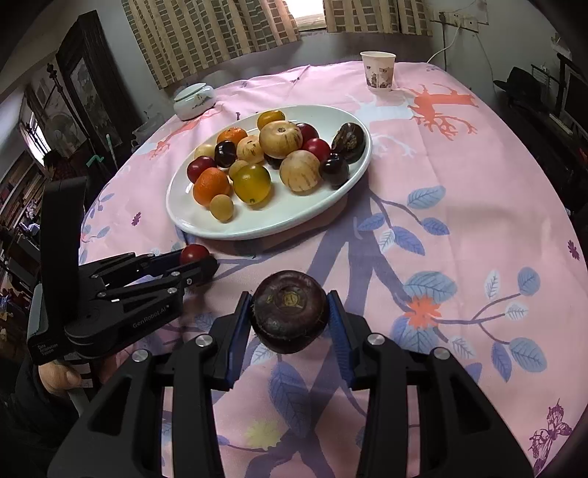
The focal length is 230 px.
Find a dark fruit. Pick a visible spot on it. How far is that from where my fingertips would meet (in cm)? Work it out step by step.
Where the fingertips would meet: at (292, 303), depth ≈ 12.9 cm
Dark fruit: at (289, 311), depth ≈ 10.4 cm
Forward = object depth − fingertip depth = 10.4 − 12.9 = -2.5 cm
Right of the fingertips ≈ -0.2 cm
Down from the fingertips ≈ -0.3 cm
Total distance = √(forward² + right² + down²) = √((-2.5)² + (-0.2)² + (-0.3)²) = 2.5 cm
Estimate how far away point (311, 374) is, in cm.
13.4
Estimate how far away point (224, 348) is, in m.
0.07
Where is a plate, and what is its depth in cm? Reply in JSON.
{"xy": [294, 221], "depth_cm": 17.3}
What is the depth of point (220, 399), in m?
0.13
